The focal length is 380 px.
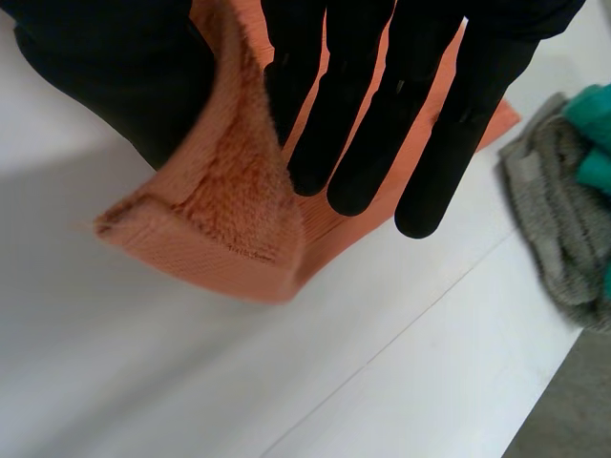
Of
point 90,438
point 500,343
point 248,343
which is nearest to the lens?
point 90,438

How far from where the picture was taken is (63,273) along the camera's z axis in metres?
0.15

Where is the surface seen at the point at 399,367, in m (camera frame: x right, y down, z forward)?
(0.061, 0.088, 0.233)

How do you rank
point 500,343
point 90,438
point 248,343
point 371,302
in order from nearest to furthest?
1. point 90,438
2. point 248,343
3. point 371,302
4. point 500,343

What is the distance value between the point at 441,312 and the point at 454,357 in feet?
0.11

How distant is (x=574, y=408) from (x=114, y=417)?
1.05 m

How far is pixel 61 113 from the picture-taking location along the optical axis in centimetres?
16.1

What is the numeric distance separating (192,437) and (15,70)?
175 millimetres

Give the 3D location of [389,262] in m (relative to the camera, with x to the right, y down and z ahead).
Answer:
(0.056, 0.024, 0.242)

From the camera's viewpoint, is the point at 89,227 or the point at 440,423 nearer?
the point at 89,227

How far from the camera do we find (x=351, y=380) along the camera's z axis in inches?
8.44

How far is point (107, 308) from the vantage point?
0.16 meters

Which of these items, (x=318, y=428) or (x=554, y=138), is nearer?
(x=318, y=428)

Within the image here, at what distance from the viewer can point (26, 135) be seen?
154 mm

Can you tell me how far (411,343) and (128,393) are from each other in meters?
0.17

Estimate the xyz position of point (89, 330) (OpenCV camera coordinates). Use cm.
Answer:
(-8.9, 4.4, 15.5)

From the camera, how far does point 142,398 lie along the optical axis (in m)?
0.16

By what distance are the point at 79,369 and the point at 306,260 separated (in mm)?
116

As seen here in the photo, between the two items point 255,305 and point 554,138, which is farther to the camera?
point 554,138

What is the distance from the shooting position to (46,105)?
0.520 ft

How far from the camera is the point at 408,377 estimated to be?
0.24 meters

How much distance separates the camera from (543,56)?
40.7cm

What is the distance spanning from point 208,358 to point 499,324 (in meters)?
0.23
